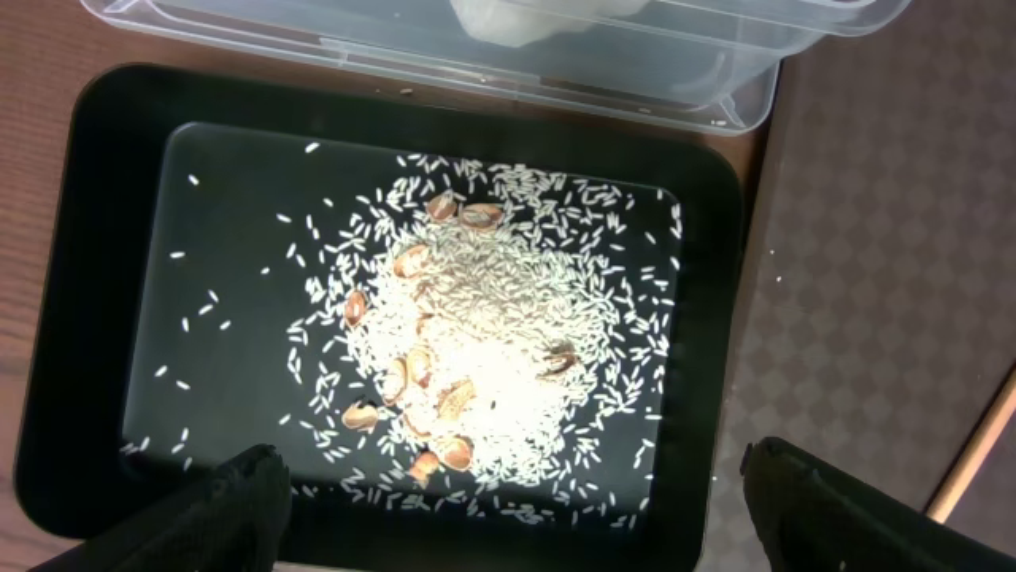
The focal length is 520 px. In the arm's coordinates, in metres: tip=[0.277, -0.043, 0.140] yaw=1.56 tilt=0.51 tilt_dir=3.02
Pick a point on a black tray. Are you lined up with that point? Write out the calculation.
Black tray: at (83, 490)
Spot straight below the gripper: (488, 376)
Gap right in the image ≈ -0.171 m
Gap up in the image ≈ -0.047 m
Image right, in the arm's axes = (cos(yaw), sin(yaw)) = (cos(1.56), sin(1.56)) = (0.011, 1.000)
Image up, in the arm's axes = (-sin(yaw), cos(yaw)) = (-1.000, 0.011)
Move = gap right × image right + gap up × image up = -0.171 × (0.011, 1.000) + (-0.047) × (-1.000, 0.011) = (0.045, -0.172) m
New position = tip + move = (0.277, -0.043) + (0.045, -0.172) = (0.322, -0.215) m
Distance to move = √(0.045² + (-0.172)²) = 0.178 m
Lined up (within 0.02 m)? 0.178 ≥ 0.02, so no
